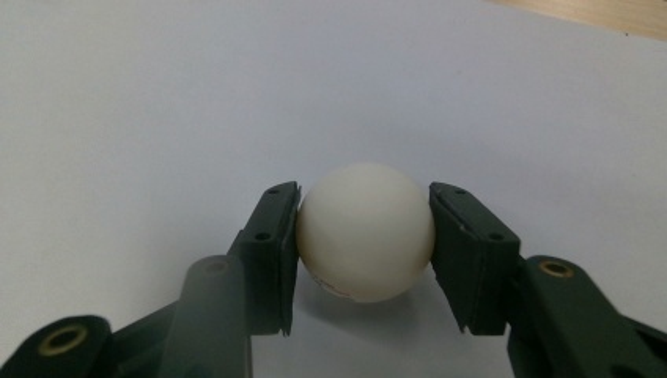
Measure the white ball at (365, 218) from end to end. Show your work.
Actual span ≈ 3.2 cm
Edge pixels: (365, 164), (365, 301)
Apparent span = 301 − 164 = 137 px
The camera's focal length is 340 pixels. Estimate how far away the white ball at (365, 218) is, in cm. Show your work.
Distance from the camera = focal length × actual span / apparent span = 340 × 3.2 / 137 = 7.9 cm
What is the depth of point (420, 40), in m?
0.192
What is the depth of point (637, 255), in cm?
11.9
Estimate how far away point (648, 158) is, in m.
0.144
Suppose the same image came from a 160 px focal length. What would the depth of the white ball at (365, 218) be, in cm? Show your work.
Distance from the camera = focal length × actual span / apparent span = 160 × 3.2 / 137 = 3.7 cm
